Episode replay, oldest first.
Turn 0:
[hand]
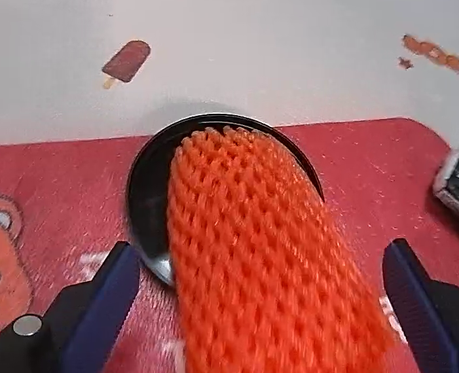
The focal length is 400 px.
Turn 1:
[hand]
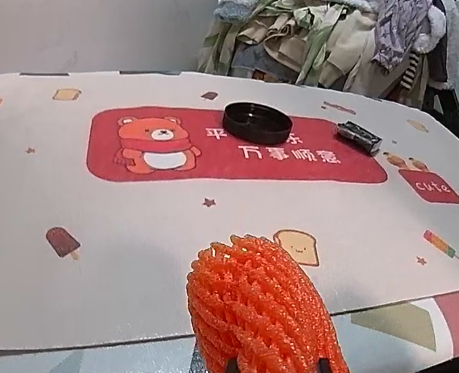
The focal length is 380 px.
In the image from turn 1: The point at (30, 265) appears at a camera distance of 10 inches.
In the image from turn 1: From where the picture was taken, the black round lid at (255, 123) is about 20 inches away.
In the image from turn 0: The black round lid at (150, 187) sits 7 inches from the camera.
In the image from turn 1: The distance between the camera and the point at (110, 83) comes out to 23 inches.
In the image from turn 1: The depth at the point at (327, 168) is 18 inches.
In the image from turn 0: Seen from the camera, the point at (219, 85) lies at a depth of 9 inches.
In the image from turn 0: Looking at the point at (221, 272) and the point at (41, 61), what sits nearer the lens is the point at (221, 272).
